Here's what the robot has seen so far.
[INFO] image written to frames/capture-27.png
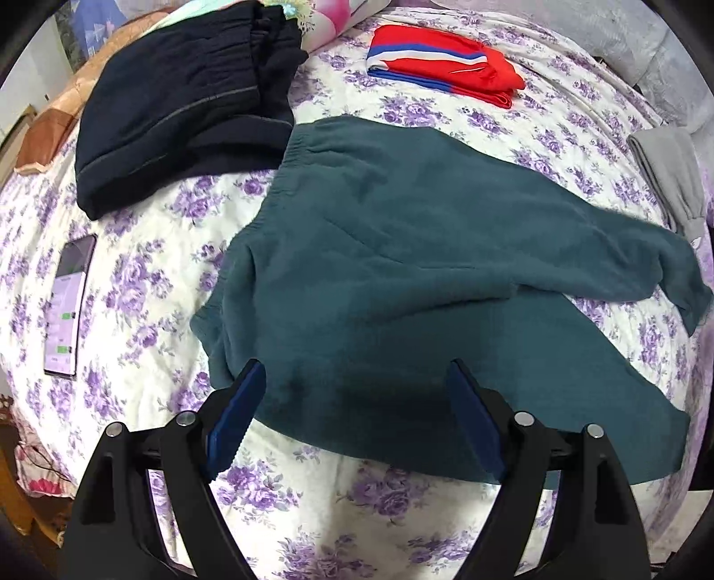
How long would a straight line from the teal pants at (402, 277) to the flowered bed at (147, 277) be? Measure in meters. 0.203 m
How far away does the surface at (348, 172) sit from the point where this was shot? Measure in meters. 0.206 m
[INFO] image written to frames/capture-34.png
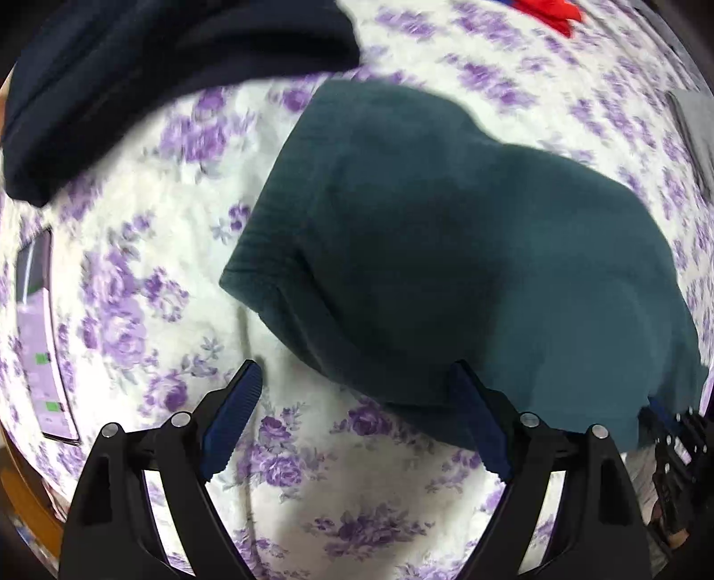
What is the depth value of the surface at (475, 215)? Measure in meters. 0.110 m
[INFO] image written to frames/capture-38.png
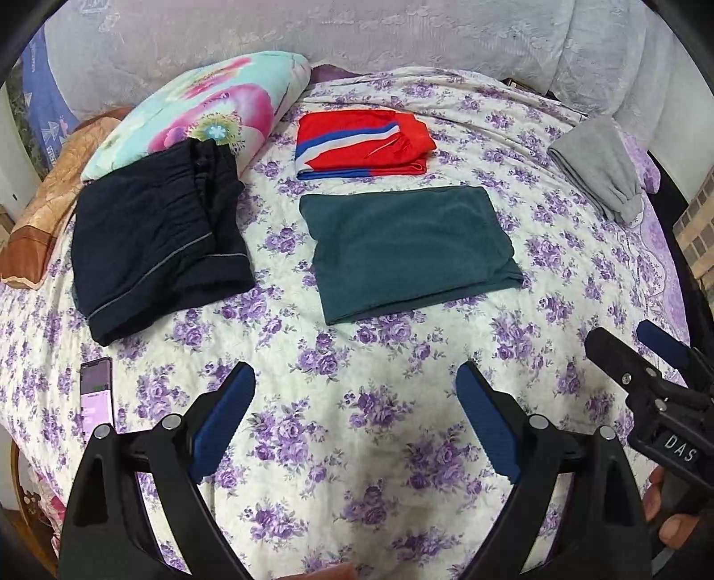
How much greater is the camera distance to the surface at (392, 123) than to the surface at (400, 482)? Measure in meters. 0.222 m
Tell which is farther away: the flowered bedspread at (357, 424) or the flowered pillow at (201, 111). the flowered pillow
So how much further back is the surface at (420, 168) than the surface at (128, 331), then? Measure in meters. 0.175 m
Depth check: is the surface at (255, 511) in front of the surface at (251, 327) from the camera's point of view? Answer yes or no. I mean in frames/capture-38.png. yes
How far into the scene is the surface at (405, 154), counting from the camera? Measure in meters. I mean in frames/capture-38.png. 0.406 m
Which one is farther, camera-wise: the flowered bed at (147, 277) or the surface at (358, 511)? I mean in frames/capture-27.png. the flowered bed at (147, 277)
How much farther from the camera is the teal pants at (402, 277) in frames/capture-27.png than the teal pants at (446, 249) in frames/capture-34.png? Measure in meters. 0.077 m
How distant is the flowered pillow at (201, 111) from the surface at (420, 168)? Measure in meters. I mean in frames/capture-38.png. 0.370 m
